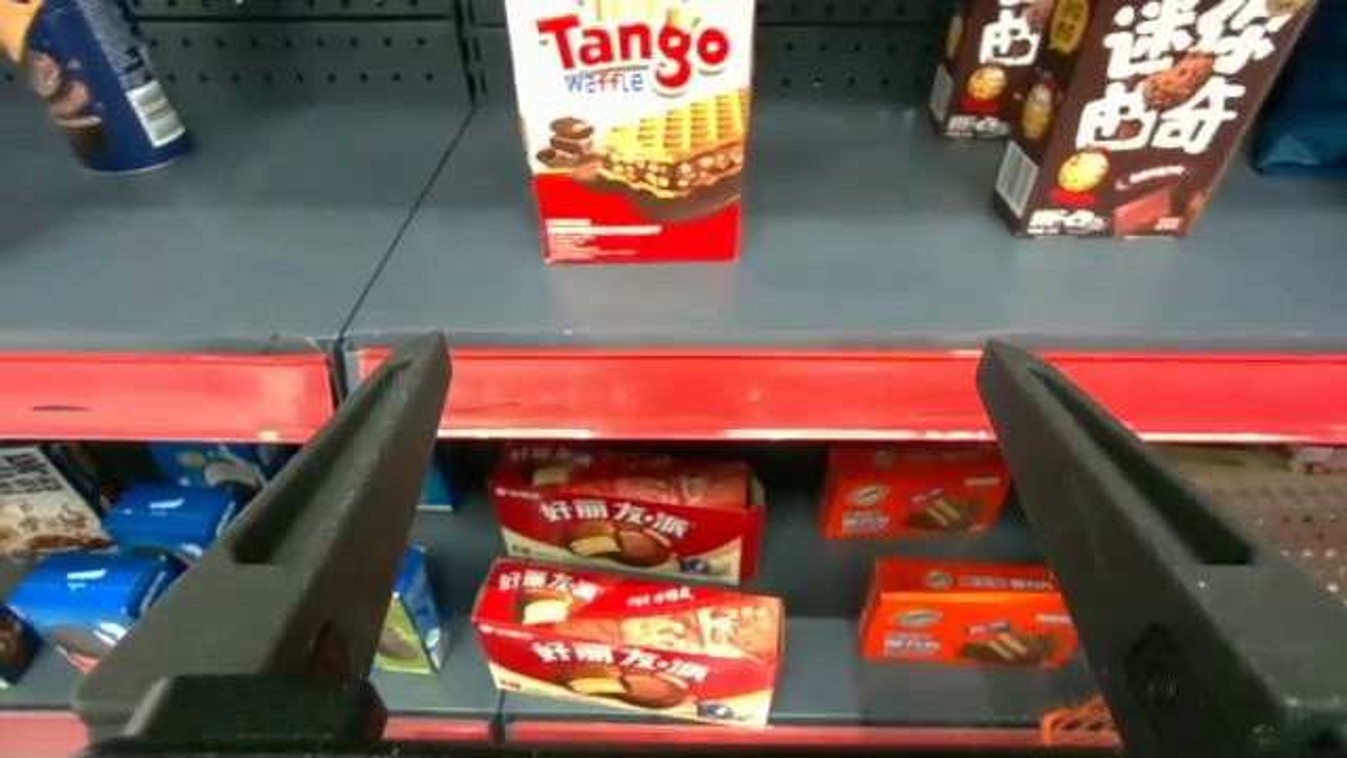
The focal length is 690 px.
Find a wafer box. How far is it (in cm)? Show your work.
Position in the image: (638, 127)
Edges: (523, 131), (748, 131)
Span in pixels = 748 − 523 = 225 px
True span ≈ 9.9 cm
Depth = focal length × true span ÷ span in pixels = 690 × 9.9 ÷ 225 = 30.4 cm
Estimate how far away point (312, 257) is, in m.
0.357
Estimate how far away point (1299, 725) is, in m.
0.062
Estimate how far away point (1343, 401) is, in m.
0.292
